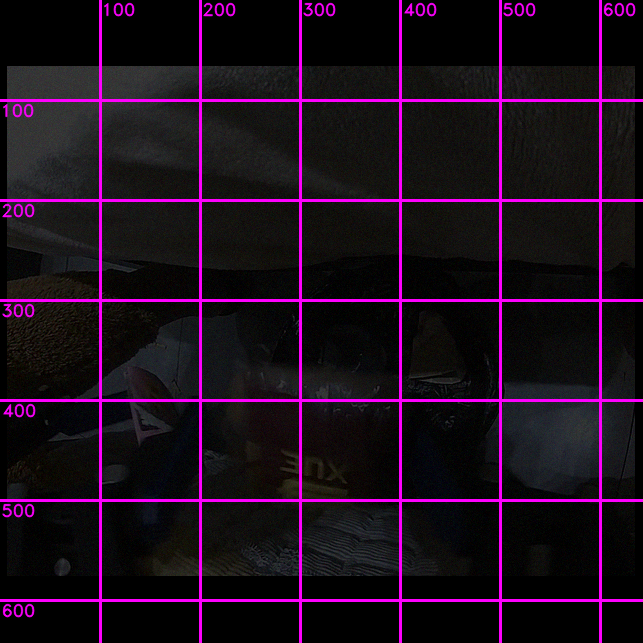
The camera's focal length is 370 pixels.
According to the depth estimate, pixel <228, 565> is twenty-three centimetres from the camera.
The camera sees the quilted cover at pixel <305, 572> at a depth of twenty-four centimetres.
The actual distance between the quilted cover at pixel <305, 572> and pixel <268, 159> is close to twenty-eight centimetres.
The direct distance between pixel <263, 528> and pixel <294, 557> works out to five centimetres.
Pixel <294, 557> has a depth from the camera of twenty-six centimetres.
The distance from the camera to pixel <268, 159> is eleven centimetres.
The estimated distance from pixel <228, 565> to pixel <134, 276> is thirty-one centimetres.
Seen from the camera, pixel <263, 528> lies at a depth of thirty centimetres.
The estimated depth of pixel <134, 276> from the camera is thirty-seven centimetres.
